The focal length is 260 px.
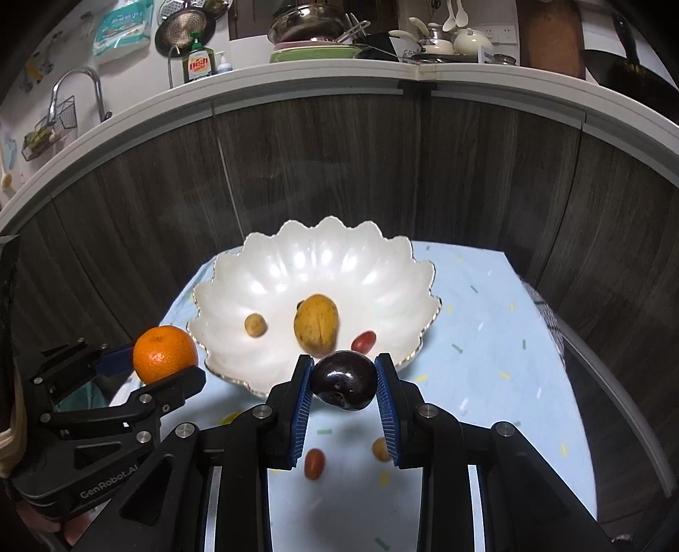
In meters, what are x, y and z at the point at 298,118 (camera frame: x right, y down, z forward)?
(-0.078, -0.301, 0.432)

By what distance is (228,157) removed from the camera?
421 millimetres

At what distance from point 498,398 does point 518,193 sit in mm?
339

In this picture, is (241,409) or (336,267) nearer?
(241,409)

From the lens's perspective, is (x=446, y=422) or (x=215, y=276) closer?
(x=446, y=422)

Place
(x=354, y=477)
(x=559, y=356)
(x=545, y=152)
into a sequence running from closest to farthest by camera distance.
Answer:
(x=354, y=477) < (x=559, y=356) < (x=545, y=152)

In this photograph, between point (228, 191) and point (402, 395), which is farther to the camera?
point (228, 191)

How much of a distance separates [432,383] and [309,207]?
0.434 m

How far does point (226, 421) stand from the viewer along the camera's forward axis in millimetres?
221

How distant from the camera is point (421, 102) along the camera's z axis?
0.488 m

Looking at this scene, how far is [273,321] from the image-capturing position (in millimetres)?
320

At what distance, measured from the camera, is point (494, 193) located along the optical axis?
41.1 cm

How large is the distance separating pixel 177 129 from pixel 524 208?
61.8 centimetres

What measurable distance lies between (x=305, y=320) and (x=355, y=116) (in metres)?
0.429

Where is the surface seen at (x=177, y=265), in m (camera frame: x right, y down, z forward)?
(-0.348, -0.027, 0.489)

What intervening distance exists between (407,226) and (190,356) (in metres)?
0.649

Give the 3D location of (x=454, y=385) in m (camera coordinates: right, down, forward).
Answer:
(0.120, 0.113, 0.237)

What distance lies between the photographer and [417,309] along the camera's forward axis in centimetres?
27.5

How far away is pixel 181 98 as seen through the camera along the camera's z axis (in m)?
0.304

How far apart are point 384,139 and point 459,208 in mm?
223

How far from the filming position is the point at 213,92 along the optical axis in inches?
12.78

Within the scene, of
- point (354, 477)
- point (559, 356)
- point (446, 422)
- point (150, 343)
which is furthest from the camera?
point (559, 356)

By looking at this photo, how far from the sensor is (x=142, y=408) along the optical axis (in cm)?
8.4
